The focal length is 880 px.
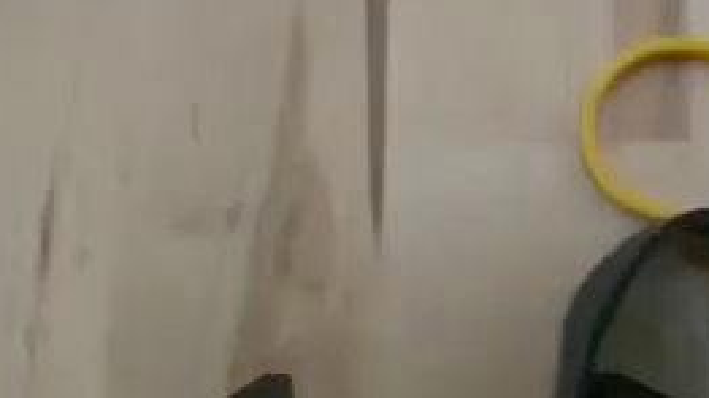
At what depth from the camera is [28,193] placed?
146mm

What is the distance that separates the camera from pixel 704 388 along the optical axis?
11.5 cm

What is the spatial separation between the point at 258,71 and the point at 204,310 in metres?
0.038

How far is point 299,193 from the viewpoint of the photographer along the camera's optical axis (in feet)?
0.440

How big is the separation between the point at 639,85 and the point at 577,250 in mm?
25

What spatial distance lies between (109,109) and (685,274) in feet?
0.304

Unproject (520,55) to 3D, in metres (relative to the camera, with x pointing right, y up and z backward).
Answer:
(0.024, 0.021, -0.130)

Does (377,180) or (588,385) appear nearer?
(588,385)

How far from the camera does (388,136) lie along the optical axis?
0.434ft

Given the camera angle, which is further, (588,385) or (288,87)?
(288,87)

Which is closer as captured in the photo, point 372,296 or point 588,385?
point 588,385

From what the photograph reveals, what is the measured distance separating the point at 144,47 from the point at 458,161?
0.055 metres

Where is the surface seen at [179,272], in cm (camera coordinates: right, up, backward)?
(-2.7, -1.1, -13.6)

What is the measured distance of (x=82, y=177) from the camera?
0.144m

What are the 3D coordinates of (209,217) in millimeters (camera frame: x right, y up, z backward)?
(-23, -3, -137)

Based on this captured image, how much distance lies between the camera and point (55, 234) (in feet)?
0.469

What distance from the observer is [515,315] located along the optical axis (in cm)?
12.3

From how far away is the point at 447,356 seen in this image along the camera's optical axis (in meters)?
0.124

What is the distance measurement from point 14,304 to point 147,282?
2.4cm

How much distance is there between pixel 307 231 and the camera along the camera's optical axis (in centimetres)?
13.3

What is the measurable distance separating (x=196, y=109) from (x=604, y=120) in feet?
0.206
